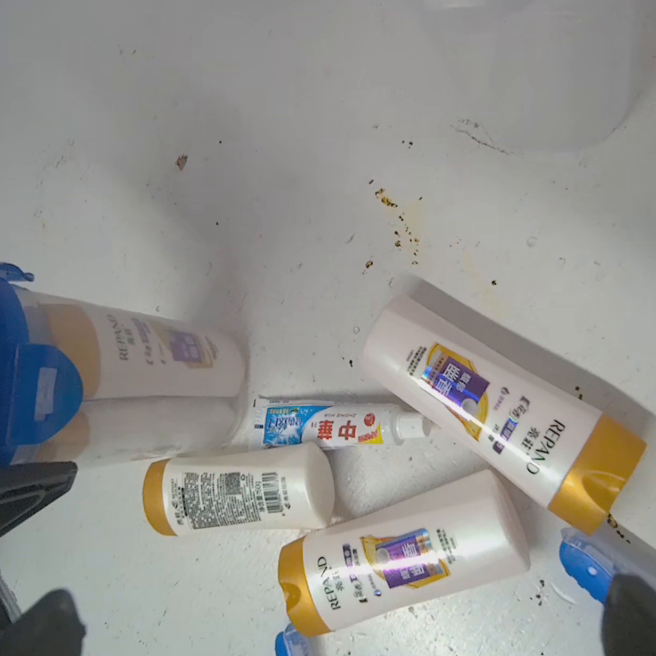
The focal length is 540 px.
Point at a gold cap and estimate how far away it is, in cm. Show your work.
Position in the image: (600, 471)
Edges: (569, 523), (626, 428)
Apparent size = sqrt((626 - 569)^2 + (523 - 428)^2) = 111 px
Actual size: about 4.0 cm
Depth = focal length * actual size / apparent size = 540 * 4.0 / 111 = 19.5 cm
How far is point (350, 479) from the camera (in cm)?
27.0
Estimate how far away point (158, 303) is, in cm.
35.2
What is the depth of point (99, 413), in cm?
22.6
